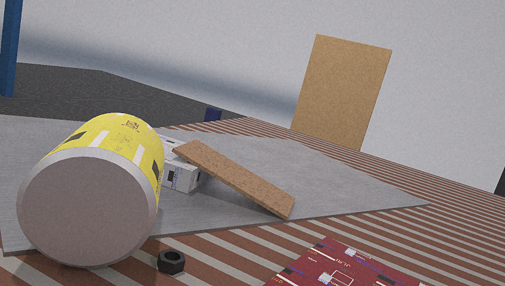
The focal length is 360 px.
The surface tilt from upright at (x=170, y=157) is 90 deg.
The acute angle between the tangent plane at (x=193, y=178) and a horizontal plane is 89 deg.
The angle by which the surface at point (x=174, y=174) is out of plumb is 0 deg.
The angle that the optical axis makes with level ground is 12 deg.
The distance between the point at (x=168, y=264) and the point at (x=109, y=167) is 0.076 m.
